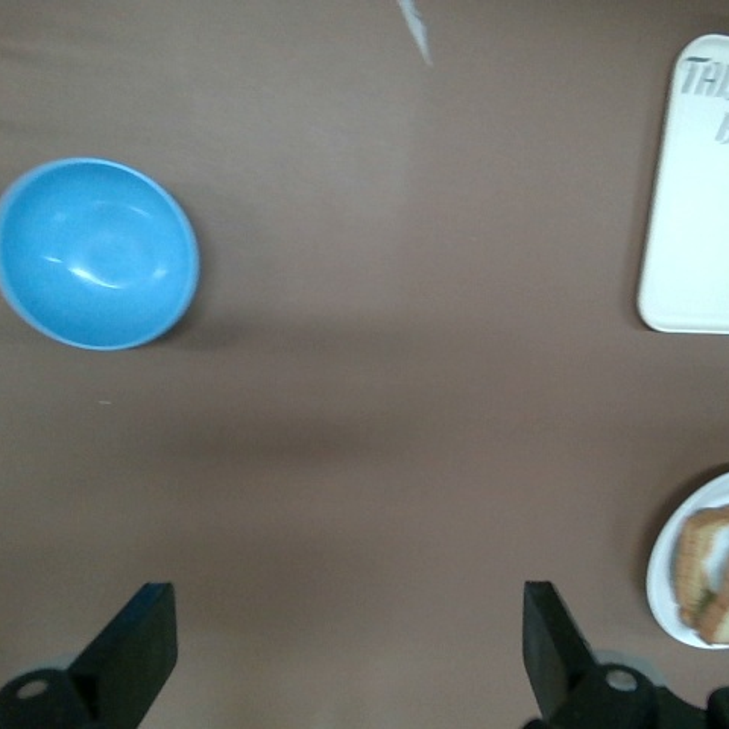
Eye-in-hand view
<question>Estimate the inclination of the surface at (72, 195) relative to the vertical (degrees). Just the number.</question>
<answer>50</answer>
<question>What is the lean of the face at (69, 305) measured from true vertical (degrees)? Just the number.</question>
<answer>53</answer>
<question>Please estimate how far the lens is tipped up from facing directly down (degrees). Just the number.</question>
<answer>16</answer>
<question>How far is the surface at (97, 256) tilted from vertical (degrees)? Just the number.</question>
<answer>82</answer>
